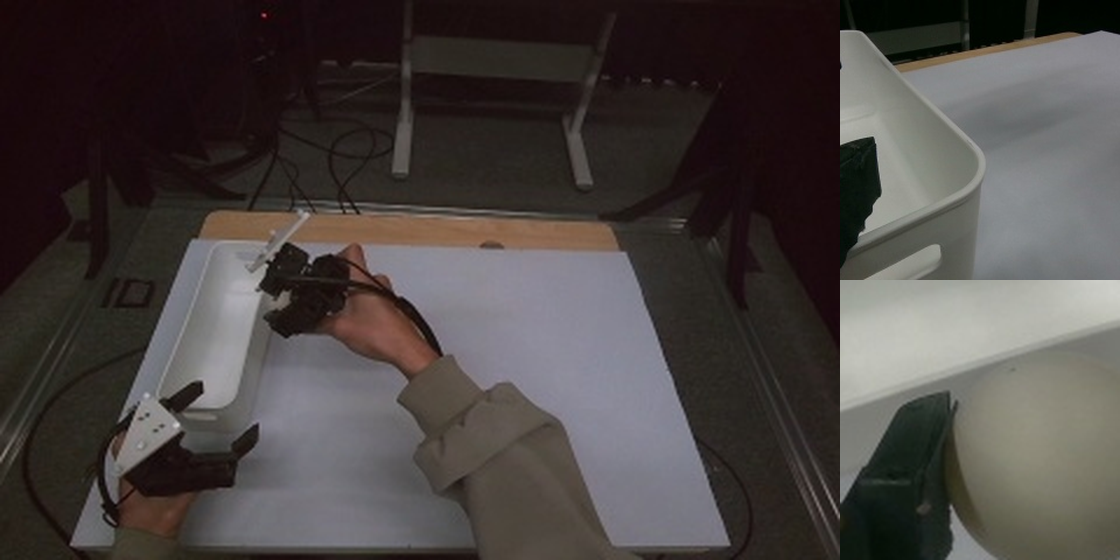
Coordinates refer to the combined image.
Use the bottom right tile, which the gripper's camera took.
How much farther the spot at column 1116, row 314 is than the cream ball seen at column 1051, row 465 from the camera: 23.7 centimeters.
The estimated depth of the spot at column 872, row 283 from the camera is 28.2 centimeters.
The depth of the spot at column 1056, row 496 is 8.3 centimeters.
